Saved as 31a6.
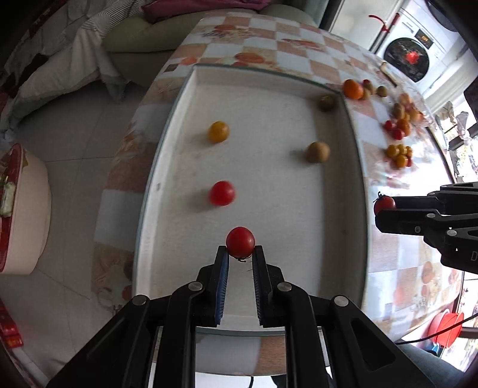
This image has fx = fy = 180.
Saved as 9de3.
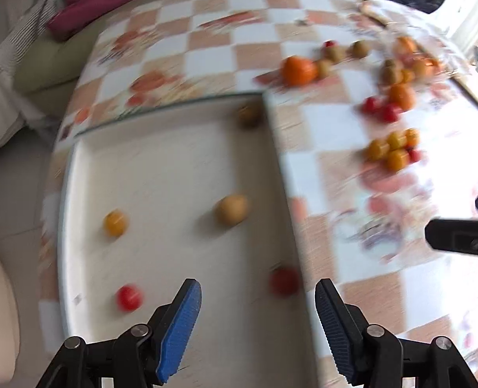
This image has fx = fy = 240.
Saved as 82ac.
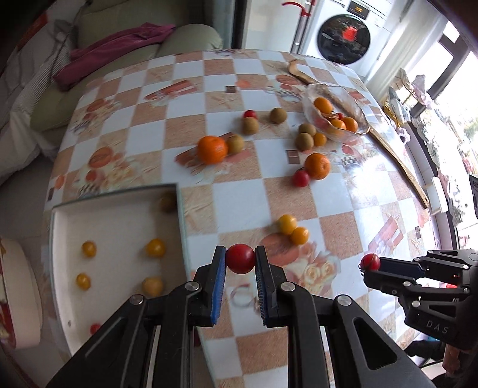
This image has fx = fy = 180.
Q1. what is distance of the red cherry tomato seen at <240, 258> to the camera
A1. 11.3 centimeters

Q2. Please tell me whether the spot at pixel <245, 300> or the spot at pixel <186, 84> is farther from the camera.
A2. The spot at pixel <186, 84>

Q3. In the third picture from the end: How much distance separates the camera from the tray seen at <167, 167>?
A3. 17.8 centimeters

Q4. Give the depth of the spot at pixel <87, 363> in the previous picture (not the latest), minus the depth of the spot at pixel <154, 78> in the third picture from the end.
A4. -64.6 centimeters

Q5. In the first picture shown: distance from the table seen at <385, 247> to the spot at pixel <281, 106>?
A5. 23.5 centimeters

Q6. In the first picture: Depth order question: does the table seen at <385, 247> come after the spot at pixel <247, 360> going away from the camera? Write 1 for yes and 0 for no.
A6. 1

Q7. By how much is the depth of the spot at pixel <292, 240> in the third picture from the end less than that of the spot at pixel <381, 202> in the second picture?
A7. 3.4 centimeters

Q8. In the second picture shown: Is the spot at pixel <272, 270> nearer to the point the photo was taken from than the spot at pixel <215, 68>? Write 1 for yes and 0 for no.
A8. 1

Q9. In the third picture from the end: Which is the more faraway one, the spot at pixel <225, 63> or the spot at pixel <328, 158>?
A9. The spot at pixel <225, 63>

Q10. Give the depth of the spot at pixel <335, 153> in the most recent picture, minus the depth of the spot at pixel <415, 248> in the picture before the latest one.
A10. 8.3 centimeters

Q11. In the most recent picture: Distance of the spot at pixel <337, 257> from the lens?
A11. 21.4 centimeters

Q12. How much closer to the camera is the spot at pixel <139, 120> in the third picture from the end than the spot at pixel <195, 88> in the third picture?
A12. 9.2 centimeters

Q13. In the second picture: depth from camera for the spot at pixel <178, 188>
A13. 21.9 centimeters

